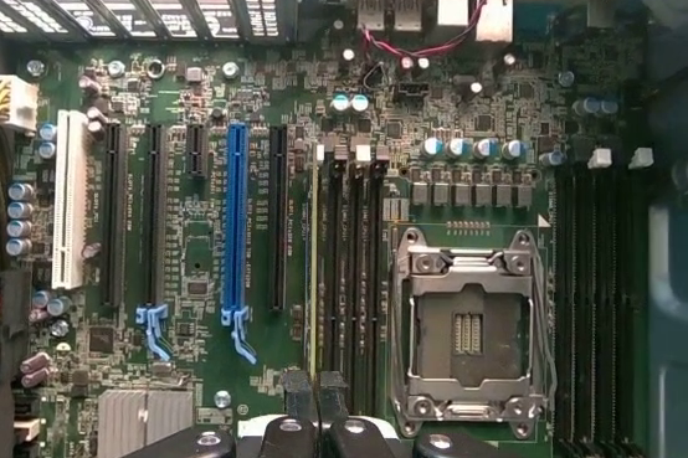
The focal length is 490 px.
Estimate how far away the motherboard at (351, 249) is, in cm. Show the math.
True size ~ 27.4 cm
Edge pixels: (25, 266), (570, 239)
Apparent size = sqrt((570 - 25)**2 + (266 - 239)**2) = 546 px
Distance from the camera = focal length * true size / apparent size = 490 * 27.4 / 546 = 24.6 cm
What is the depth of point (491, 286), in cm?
23.7
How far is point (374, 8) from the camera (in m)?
0.23
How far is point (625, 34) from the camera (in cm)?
24.9
